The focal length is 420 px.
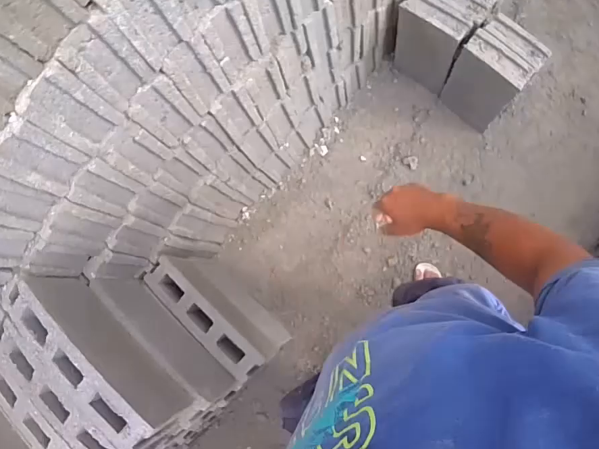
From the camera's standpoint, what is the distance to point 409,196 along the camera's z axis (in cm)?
57.5

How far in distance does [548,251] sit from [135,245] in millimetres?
920

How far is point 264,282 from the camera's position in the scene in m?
1.428

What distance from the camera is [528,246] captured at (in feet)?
1.211

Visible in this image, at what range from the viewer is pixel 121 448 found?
0.619 metres

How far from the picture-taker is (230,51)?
2.611ft

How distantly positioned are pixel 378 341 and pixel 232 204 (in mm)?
1064

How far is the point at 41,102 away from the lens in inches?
20.38

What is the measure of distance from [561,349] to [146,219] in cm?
95.8

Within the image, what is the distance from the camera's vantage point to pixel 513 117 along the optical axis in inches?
53.02

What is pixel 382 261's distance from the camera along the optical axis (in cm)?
136.9

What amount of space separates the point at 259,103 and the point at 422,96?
2.259 ft

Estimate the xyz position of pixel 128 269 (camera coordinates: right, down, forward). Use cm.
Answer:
(-46.0, 11.6, 104.4)

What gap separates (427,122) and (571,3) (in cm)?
91.1

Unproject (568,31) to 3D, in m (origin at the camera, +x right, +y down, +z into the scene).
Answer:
(1.068, -0.796, 1.281)

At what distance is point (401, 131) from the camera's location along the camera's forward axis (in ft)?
4.604

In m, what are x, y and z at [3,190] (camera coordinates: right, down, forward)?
(-0.509, -0.064, 0.578)
